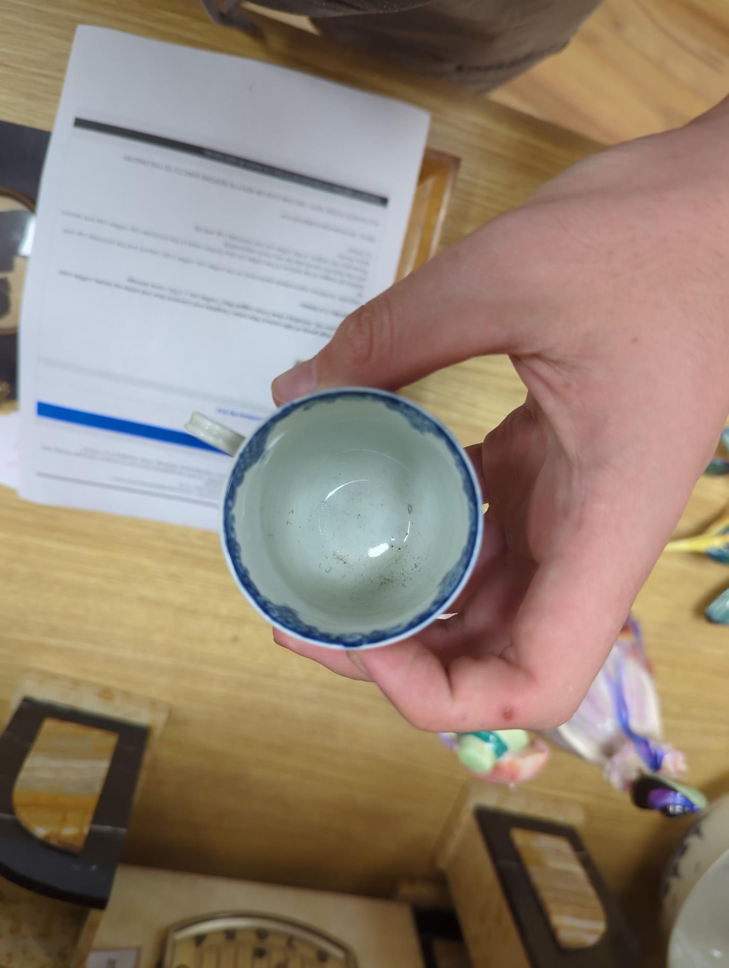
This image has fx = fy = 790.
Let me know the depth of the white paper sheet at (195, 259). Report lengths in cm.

44.3 centimetres.

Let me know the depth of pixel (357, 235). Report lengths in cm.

45.2 centimetres.

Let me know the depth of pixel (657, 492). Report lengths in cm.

31.4 centimetres.

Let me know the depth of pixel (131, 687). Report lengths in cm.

52.2 centimetres.

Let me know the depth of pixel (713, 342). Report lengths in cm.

31.9 centimetres.

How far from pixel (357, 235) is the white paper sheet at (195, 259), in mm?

93 millimetres.

